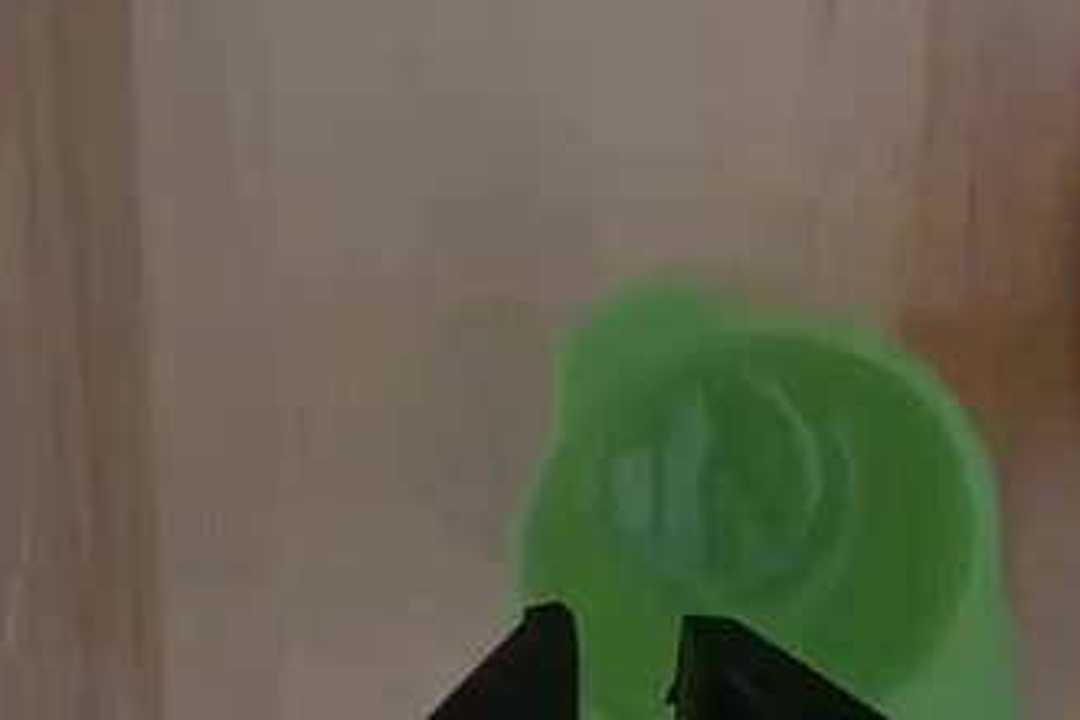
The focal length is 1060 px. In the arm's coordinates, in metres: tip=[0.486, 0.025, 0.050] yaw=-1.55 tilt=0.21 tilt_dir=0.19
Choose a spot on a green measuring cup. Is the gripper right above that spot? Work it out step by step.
Green measuring cup: at (780, 522)
Spot straight below the gripper: (629, 575)
Gap right in the picture ≈ 0.022 m
Gap up in the picture ≈ 0.007 m
Picture right, in the arm's axes = (cos(yaw), sin(yaw)) = (cos(-1.55), sin(-1.55)) = (0.021, -1.000)
Picture up, in the arm's axes = (-sin(yaw), cos(yaw)) = (1.000, 0.021)
Move = gap right * picture right + gap up * picture up = 0.022 * (0.021, -1.000) + 0.007 * (1.000, 0.021) = (0.007, -0.022) m
Goal = tip + move = (0.486, 0.025) + (0.007, -0.022) = (0.493, 0.003) m
Length of the move = sqrt(0.007^2 + (-0.022)^2) = 0.023 m
Lined up (within 0.02 m)? 0.023 >= 0.02, so no
